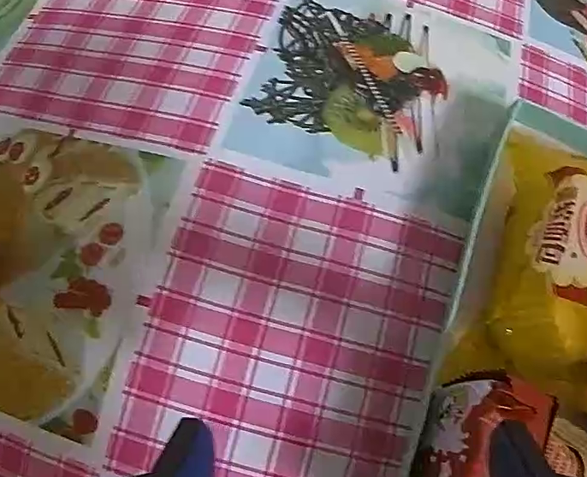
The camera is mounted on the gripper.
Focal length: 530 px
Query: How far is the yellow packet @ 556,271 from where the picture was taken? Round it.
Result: 15 centimetres
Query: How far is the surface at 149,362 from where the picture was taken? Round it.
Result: 17 centimetres
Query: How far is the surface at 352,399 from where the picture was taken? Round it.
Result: 17 centimetres
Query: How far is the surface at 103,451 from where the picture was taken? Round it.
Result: 16 centimetres
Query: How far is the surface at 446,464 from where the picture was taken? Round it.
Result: 13 centimetres
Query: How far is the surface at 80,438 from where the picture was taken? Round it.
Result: 16 centimetres
